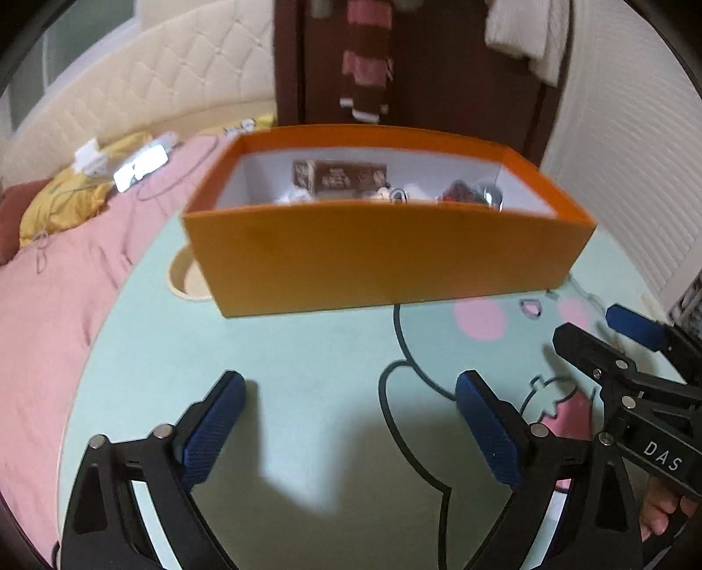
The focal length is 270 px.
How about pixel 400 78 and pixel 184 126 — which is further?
pixel 184 126

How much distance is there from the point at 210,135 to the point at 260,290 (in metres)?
0.626

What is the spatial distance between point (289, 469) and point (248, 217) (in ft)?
0.338

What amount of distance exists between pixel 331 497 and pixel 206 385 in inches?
3.14

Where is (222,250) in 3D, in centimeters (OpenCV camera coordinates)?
(-5.4, -2.0, 10.2)

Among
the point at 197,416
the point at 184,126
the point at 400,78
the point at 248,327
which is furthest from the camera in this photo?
the point at 184,126

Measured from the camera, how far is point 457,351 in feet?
0.445

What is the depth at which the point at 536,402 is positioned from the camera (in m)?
0.115

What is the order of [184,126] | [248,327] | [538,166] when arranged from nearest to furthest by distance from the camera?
[248,327] → [184,126] → [538,166]

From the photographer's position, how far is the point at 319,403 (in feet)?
0.378

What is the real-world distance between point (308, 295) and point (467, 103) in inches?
28.67

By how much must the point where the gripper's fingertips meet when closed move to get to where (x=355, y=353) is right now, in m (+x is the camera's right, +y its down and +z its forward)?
(0.002, -0.007, 0.003)

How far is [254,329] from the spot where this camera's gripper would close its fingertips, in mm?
55

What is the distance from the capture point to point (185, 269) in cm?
17.7

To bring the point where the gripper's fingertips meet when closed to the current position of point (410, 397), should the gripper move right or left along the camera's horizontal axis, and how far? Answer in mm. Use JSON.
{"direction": "right", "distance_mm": 28}

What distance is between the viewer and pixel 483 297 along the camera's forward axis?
160mm

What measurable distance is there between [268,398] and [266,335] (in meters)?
0.035

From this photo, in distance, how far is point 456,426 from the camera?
109 mm

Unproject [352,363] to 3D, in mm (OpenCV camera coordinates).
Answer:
(1, 32, 130)

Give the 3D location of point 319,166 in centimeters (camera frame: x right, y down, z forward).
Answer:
(-2.2, -9.0, 16.9)

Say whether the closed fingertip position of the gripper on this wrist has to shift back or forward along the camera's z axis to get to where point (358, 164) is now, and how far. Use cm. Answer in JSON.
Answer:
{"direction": "forward", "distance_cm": 3.9}

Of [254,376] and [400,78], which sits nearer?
[254,376]

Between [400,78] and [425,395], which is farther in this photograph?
[400,78]

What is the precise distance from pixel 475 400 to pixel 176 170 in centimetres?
63.5

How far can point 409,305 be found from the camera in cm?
15.3

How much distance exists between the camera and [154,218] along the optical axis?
1.130 ft

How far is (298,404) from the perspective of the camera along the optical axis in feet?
0.376
